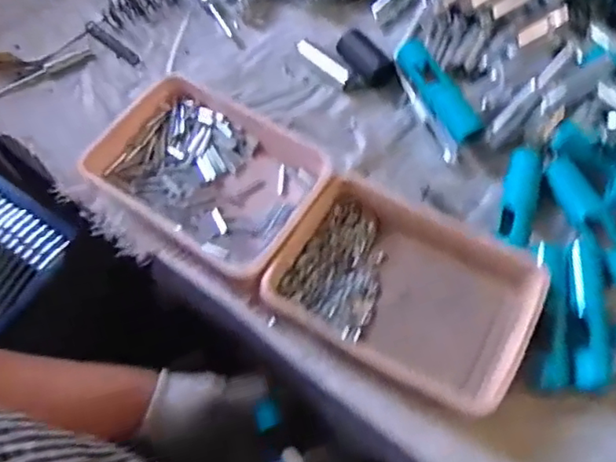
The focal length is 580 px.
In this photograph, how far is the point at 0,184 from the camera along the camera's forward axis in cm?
77.0

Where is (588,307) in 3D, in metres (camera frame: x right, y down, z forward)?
(0.231, 0.063, 0.477)

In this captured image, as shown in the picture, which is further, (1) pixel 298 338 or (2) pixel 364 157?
(2) pixel 364 157

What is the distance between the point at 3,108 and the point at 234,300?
1.061ft

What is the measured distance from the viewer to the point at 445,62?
2.002 ft

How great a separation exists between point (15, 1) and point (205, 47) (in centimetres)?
22.1

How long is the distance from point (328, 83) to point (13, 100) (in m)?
0.324

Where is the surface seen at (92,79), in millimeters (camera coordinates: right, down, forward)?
(-227, -159, 610)

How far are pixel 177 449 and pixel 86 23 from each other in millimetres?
457

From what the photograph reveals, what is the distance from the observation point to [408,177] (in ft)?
1.804

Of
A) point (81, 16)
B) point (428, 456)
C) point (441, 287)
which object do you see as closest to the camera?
point (428, 456)

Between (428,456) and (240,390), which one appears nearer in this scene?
(428,456)

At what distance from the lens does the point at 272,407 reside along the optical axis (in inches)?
23.95

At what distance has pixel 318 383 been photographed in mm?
466

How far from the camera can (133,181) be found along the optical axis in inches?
21.17

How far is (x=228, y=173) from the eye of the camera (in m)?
0.551

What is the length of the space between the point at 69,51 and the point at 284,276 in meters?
0.358

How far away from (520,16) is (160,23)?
39.2cm

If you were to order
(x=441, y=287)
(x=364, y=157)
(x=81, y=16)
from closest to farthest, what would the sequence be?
(x=441, y=287), (x=364, y=157), (x=81, y=16)

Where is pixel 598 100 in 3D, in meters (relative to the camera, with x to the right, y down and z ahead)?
(0.282, -0.127, 0.562)

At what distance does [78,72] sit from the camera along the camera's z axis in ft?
2.002

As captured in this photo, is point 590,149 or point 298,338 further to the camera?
point 590,149

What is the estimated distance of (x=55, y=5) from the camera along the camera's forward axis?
65.0cm
